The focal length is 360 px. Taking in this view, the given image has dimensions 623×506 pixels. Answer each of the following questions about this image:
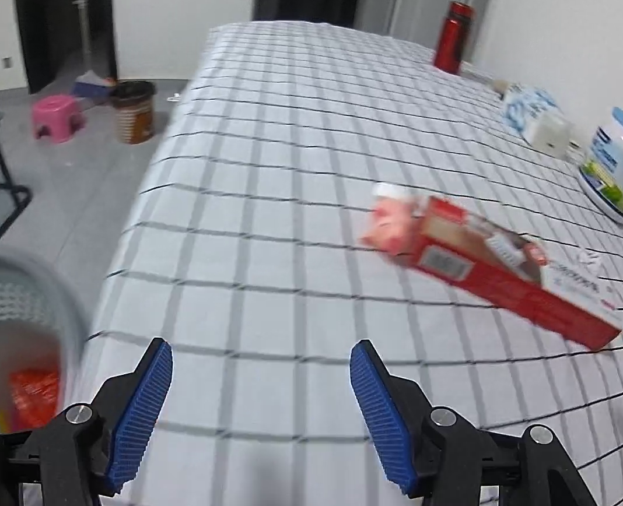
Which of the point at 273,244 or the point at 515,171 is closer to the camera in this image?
the point at 273,244

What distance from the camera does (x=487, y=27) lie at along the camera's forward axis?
103.8 cm

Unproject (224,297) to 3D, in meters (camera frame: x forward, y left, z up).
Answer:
(0.216, 0.054, -0.028)

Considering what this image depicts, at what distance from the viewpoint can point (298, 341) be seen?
0.673 feet

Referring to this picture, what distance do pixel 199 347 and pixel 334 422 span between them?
8.6 centimetres

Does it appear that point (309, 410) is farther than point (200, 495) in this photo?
Yes

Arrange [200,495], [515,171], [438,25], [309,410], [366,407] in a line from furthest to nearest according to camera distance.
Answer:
1. [438,25]
2. [515,171]
3. [309,410]
4. [200,495]
5. [366,407]

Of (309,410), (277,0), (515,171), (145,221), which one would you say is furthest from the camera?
(277,0)

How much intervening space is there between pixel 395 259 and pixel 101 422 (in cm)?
23.4

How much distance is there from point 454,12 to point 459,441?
905 mm

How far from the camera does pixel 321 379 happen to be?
0.191m

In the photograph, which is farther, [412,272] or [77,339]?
[412,272]

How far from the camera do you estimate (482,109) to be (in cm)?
60.3

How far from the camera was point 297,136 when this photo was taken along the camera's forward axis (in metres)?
0.370

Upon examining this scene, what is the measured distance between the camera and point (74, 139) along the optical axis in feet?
5.115

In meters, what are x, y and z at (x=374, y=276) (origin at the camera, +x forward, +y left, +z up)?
(0.252, -0.045, -0.016)

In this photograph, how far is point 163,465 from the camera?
14.0 cm

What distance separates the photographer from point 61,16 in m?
1.910

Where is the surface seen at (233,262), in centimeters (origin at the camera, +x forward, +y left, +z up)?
(23.6, 5.2, -0.6)

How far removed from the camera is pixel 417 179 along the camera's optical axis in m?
0.356

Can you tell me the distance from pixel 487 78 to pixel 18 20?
2.853 m

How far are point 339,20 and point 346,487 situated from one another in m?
3.846
